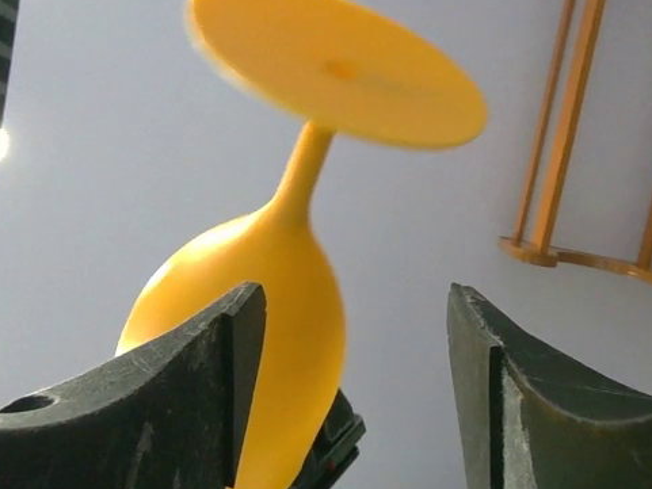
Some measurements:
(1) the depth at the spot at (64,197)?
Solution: Roughly 0.678 metres.
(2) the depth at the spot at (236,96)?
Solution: Roughly 0.639 metres.
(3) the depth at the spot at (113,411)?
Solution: Roughly 0.076 metres.
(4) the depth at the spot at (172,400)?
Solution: Roughly 0.087 metres.
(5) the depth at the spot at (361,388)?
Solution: Roughly 0.650 metres.
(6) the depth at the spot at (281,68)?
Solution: Roughly 0.124 metres.
